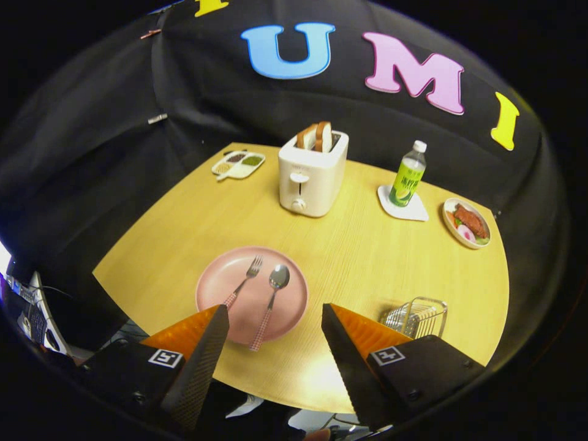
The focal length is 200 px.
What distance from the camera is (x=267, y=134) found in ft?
2.614

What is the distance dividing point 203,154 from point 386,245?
1008 millimetres

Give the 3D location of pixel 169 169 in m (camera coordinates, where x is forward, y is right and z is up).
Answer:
(0.900, -0.657, 0.322)

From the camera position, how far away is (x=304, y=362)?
0.253m

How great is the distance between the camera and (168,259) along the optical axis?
40.8cm

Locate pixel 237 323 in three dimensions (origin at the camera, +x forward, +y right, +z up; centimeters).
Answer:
(30.5, -9.8, -21.0)

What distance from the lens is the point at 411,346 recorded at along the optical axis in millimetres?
64

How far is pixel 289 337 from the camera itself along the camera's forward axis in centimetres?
28.9

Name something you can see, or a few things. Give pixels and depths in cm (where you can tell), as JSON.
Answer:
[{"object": "green bottle", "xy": [408, 176], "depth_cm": 43.6}, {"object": "spoon", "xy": [272, 294], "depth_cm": 35.0}, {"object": "pink plate", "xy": [223, 278], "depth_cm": 37.0}, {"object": "divided sauce dish", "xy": [239, 164], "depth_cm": 68.8}, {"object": "white toaster", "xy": [309, 178], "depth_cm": 41.4}, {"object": "wire cutlery holder", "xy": [414, 316]}]

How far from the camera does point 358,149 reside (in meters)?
0.710

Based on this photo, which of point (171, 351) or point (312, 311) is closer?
point (171, 351)

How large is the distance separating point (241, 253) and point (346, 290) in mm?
232

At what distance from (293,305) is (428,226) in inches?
17.24

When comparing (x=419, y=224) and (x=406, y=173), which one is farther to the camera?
(x=419, y=224)

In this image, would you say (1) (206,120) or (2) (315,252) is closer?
(2) (315,252)

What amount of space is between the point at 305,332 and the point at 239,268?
0.643 ft

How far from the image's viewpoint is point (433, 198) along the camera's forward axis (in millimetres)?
567

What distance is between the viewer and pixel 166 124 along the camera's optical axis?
2.527ft
